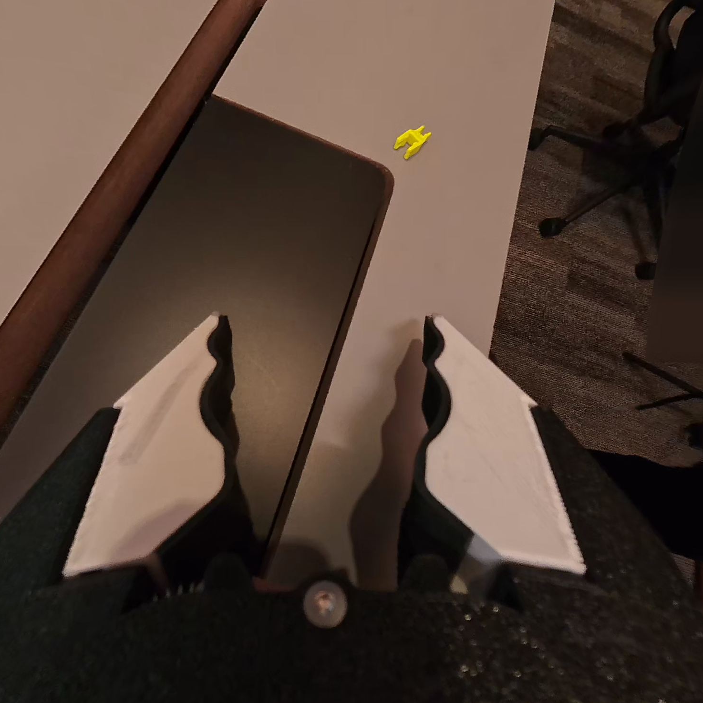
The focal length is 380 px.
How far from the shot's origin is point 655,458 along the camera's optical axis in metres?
1.227

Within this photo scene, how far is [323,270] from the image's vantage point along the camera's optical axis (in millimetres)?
170

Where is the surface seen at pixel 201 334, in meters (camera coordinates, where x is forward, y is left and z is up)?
(0.116, 0.046, 0.005)

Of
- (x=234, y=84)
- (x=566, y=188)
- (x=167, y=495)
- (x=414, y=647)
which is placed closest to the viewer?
(x=414, y=647)

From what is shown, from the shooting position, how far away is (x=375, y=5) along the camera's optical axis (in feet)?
0.752

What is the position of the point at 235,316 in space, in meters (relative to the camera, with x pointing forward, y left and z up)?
(0.154, 0.048, 0.014)

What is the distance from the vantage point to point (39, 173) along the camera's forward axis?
15.1cm

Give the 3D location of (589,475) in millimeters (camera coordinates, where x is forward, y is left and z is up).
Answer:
(76, -45, -24)

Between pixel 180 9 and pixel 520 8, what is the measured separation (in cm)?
21.2

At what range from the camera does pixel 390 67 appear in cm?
21.7

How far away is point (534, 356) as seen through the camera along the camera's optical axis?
48.64 inches

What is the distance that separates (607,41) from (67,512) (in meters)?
2.583

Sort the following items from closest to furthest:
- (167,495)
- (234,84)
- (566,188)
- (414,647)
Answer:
(414,647)
(167,495)
(234,84)
(566,188)

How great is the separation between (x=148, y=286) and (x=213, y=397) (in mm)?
79

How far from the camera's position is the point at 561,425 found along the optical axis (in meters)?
0.087

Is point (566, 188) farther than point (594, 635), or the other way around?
point (566, 188)

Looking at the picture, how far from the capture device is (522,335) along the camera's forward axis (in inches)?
49.19

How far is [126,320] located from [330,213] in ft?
0.326

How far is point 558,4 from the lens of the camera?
184.2cm

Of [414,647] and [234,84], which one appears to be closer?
[414,647]

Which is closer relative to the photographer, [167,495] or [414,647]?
[414,647]

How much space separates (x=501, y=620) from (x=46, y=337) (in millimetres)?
161

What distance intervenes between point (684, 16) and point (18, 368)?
8.280ft
